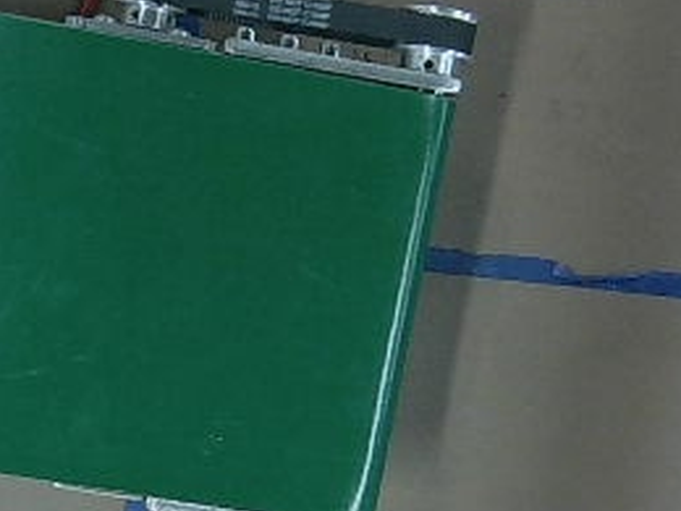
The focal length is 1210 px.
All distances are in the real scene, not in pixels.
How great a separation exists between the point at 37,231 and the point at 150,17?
0.274 ft

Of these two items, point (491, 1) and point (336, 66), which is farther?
point (491, 1)

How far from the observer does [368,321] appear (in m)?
0.410

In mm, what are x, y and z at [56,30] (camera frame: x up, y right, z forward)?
(72, -91, 386)

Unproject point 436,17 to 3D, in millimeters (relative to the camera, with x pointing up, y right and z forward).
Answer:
(77, 30, 404)

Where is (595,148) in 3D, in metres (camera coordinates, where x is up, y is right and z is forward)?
(0.041, 0.098, 0.487)

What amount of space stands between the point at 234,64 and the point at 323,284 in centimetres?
7.8

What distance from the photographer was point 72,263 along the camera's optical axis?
0.394 m

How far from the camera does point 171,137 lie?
1.296 ft

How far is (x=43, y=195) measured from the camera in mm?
391

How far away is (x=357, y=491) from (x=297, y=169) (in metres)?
0.111

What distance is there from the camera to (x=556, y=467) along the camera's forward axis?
1.628ft

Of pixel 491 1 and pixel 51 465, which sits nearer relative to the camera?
pixel 51 465

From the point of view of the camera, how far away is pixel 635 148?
0.490 meters

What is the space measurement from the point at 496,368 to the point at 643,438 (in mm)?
68

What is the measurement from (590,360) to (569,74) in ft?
0.369

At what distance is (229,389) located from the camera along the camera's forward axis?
1.327 ft

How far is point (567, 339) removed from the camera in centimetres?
49.2

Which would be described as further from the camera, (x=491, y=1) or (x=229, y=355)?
(x=491, y=1)

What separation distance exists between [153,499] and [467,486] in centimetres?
14.4

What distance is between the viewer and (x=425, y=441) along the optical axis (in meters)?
0.487
